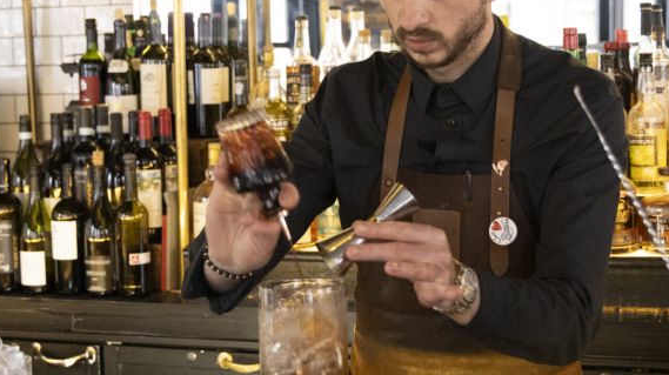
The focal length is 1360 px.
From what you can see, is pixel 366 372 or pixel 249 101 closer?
pixel 366 372

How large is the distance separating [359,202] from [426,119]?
0.21 metres

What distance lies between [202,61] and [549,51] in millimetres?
1623

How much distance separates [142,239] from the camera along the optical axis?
3.84 metres

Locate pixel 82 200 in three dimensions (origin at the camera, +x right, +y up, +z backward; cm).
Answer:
(-70, -4, -384)

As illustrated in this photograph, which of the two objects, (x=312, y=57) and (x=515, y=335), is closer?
(x=515, y=335)

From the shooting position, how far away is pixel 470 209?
2.45m

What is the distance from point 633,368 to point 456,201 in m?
1.04

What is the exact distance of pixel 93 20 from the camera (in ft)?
13.2

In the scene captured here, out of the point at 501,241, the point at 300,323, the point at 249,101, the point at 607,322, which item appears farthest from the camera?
the point at 249,101

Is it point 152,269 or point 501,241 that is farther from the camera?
point 152,269

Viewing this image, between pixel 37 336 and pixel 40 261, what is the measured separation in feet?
0.70

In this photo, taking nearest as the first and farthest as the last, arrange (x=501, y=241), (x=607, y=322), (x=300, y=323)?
(x=300, y=323)
(x=501, y=241)
(x=607, y=322)

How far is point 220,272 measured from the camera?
2.32m

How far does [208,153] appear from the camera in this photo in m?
3.87

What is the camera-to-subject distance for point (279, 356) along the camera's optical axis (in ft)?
6.21

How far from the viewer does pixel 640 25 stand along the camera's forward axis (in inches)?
148

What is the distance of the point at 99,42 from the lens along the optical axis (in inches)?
172

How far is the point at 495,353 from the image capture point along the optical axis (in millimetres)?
2364

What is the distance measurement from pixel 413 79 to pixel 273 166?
0.68 meters

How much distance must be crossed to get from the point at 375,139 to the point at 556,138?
14.2 inches

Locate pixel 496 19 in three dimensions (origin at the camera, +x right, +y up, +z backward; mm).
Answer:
(307, 318, -2560)

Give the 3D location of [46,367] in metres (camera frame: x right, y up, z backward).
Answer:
(-0.79, -0.49, -3.79)
